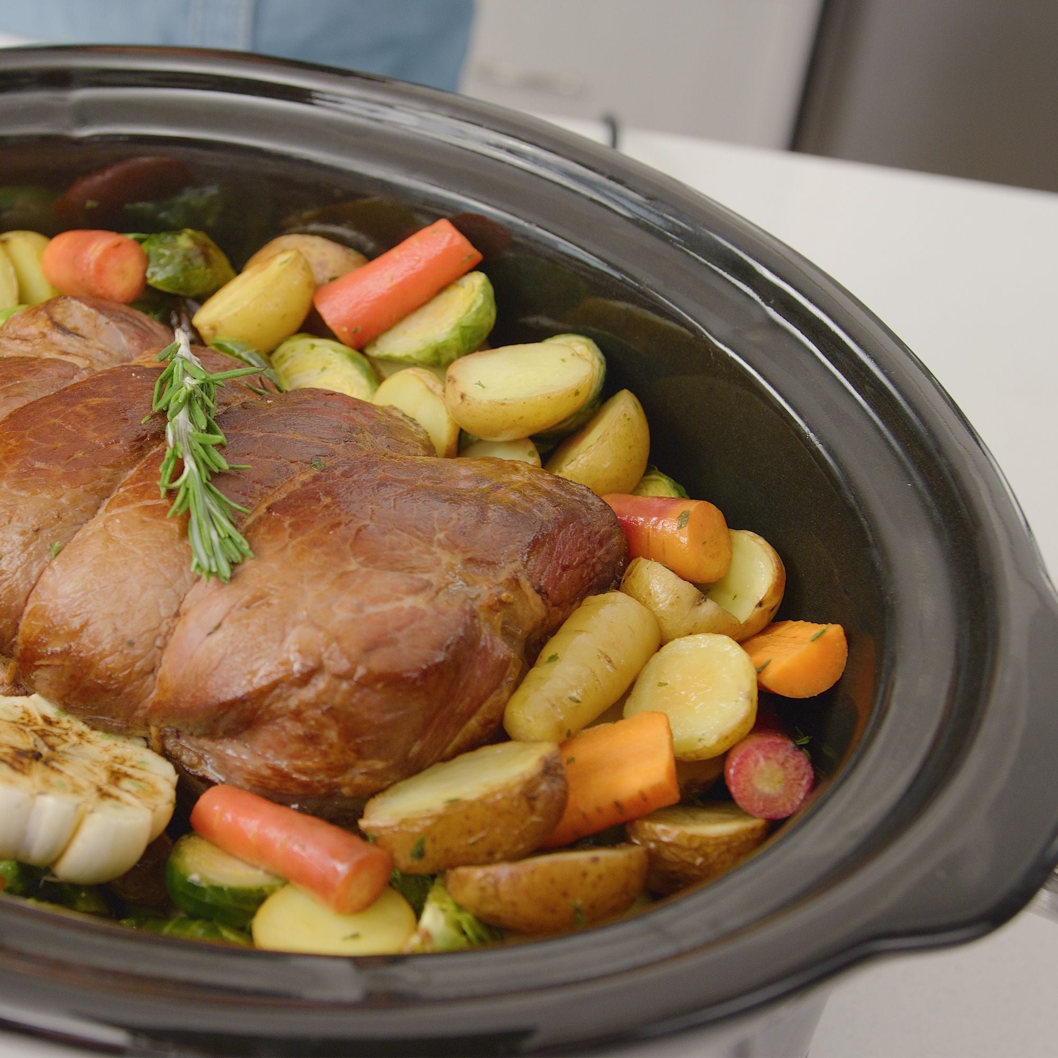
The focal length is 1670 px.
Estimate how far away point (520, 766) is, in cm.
42.8
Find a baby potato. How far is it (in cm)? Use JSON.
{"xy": [472, 807], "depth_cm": 42.1}
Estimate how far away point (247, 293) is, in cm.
57.2
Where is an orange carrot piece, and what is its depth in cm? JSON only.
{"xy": [293, 847], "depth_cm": 42.5}
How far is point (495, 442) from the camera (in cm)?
55.6
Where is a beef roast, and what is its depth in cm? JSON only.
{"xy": [376, 623], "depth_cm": 43.4}
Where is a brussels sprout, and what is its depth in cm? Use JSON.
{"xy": [189, 929], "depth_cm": 43.5}
